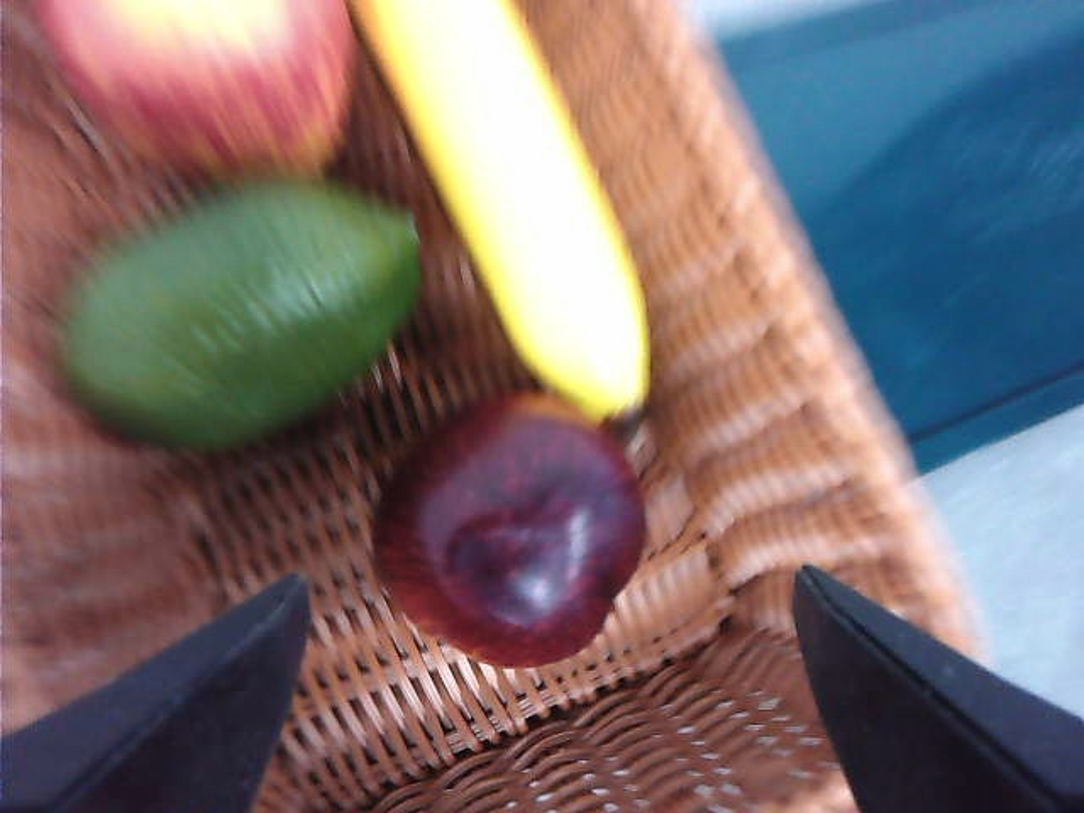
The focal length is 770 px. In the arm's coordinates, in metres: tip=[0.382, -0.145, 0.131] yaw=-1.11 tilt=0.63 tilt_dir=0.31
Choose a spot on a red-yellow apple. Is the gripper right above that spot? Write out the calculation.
Red-yellow apple: at (205, 70)
Spot straight below the gripper: (541, 597)
Gap right in the picture ≈ -0.074 m
Gap up in the picture ≈ 0.112 m
Picture right, in the arm's axes = (cos(yaw), sin(yaw)) = (cos(-1.11), sin(-1.11)) = (0.445, -0.896)
Picture up, in the arm's axes = (-sin(yaw), cos(yaw)) = (0.896, 0.445)
Move = gap right × picture right + gap up × picture up = -0.074 × (0.445, -0.896) + 0.112 × (0.896, 0.445) = (0.067, 0.116) m
Target = tip + move = (0.382, -0.145) + (0.067, 0.116) = (0.449, -0.029) m
Distance to move = √(0.067² + 0.116²) = 0.134 m
Lined up (within 0.02 m)? 0.134 ≥ 0.02, so no
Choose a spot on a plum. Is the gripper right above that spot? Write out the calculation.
Plum: at (512, 530)
Spot straight below the gripper: (541, 597)
Gap right in the picture ≈ -0.006 m
Gap up in the picture ≈ 0.013 m
Picture right, in the arm's axes = (cos(yaw), sin(yaw)) = (cos(-1.11), sin(-1.11)) = (0.445, -0.896)
Picture up, in the arm's axes = (-sin(yaw), cos(yaw)) = (0.896, 0.445)
Move = gap right × picture right + gap up × picture up = -0.006 × (0.445, -0.896) + 0.013 × (0.896, 0.445) = (0.009, 0.011) m
Target = tip + move = (0.382, -0.145) + (0.009, 0.011) = (0.391, -0.134) m
Distance to move = √(0.009² + 0.011²) = 0.014 m
Lined up (within 0.02 m)? 0.014 < 0.02, so yes
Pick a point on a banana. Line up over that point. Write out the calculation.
Banana: at (517, 188)
Spot straight below the gripper: (541, 597)
Gap right in the picture ≈ -0.005 m
Gap up in the picture ≈ 0.100 m
Picture right, in the arm's axes = (cos(yaw), sin(yaw)) = (cos(-1.11), sin(-1.11)) = (0.445, -0.896)
Picture up, in the arm's axes = (-sin(yaw), cos(yaw)) = (0.896, 0.445)
Move = gap right × picture right + gap up × picture up = -0.005 × (0.445, -0.896) + 0.100 × (0.896, 0.445) = (0.087, 0.049) m
Target = tip + move = (0.382, -0.145) + (0.087, 0.049) = (0.469, -0.096) m
Distance to move = √(0.087² + 0.049²) = 0.100 m
Lined up already (within 0.02 m)? 0.100 ≥ 0.02, so no
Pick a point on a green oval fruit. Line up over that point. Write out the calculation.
Green oval fruit: at (239, 312)
Spot straight below the gripper: (541, 597)
Gap right in the picture ≈ -0.065 m
Gap up in the picture ≈ 0.059 m
Picture right, in the arm's axes = (cos(yaw), sin(yaw)) = (cos(-1.11), sin(-1.11)) = (0.445, -0.896)
Picture up, in the arm's axes = (-sin(yaw), cos(yaw)) = (0.896, 0.445)
Move = gap right × picture right + gap up × picture up = -0.065 × (0.445, -0.896) + 0.059 × (0.896, 0.445) = (0.024, 0.084) m
Target = tip + move = (0.382, -0.145) + (0.024, 0.084) = (0.406, -0.061) m
Distance to move = √(0.024² + 0.084²) = 0.087 m
Lined up already (within 0.02 m)? 0.087 ≥ 0.02, so no
